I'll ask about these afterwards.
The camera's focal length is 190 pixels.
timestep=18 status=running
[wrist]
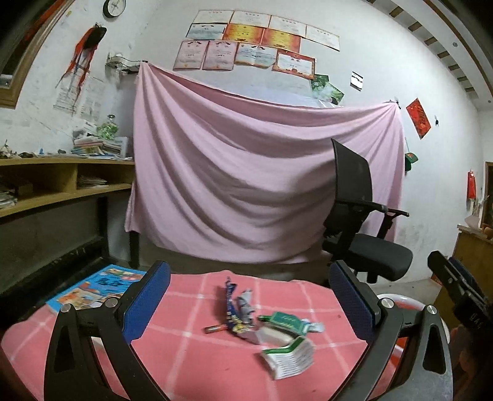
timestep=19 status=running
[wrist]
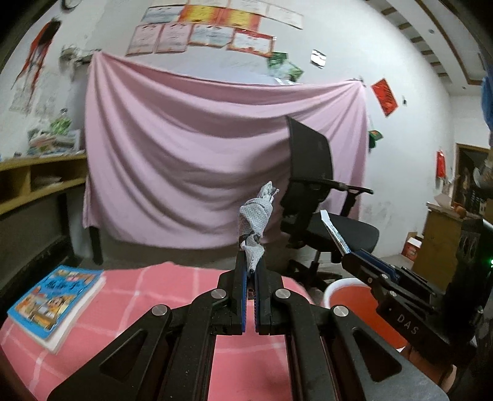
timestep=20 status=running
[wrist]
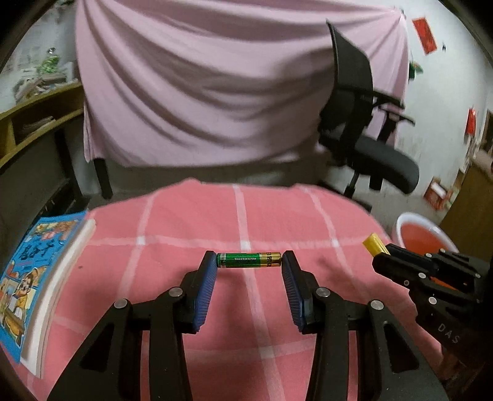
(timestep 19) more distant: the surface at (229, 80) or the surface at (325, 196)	surface at (325, 196)
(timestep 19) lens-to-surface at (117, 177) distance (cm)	81.8
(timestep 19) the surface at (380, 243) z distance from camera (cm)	155.9
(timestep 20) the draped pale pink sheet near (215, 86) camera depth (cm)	67.6
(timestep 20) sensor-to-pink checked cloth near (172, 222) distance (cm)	18.2
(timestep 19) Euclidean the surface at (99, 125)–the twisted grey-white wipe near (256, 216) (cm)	108.1
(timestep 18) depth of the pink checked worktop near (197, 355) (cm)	17.2
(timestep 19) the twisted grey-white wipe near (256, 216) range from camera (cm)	12.8
